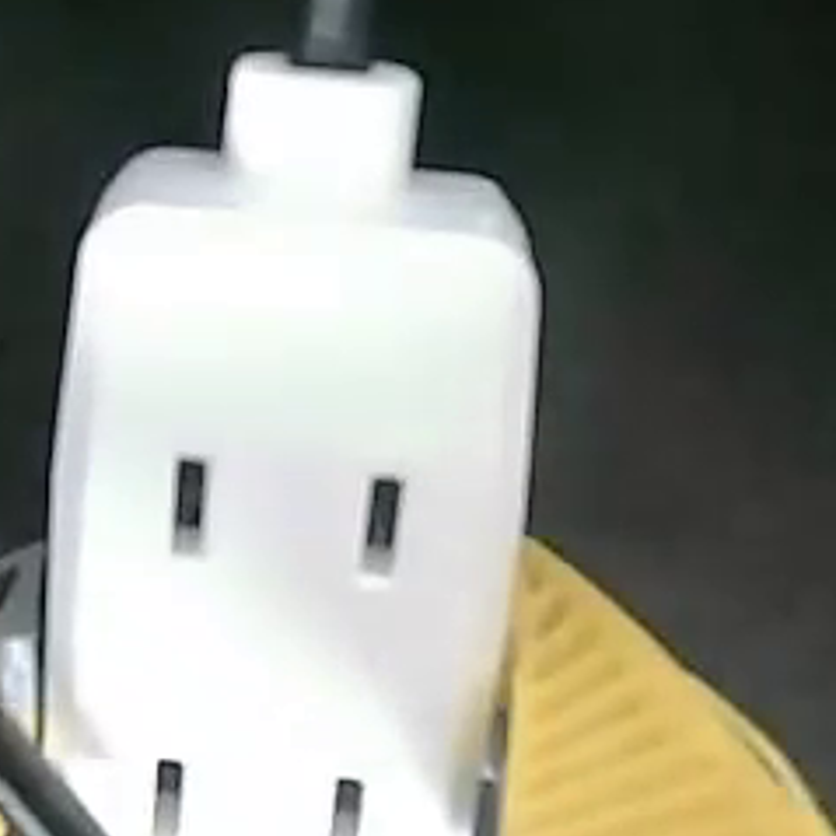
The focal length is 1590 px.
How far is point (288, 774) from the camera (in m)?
0.113
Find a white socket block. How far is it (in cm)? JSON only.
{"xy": [302, 358], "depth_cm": 10.6}
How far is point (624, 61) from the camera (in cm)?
11.7
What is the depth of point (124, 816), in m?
0.114
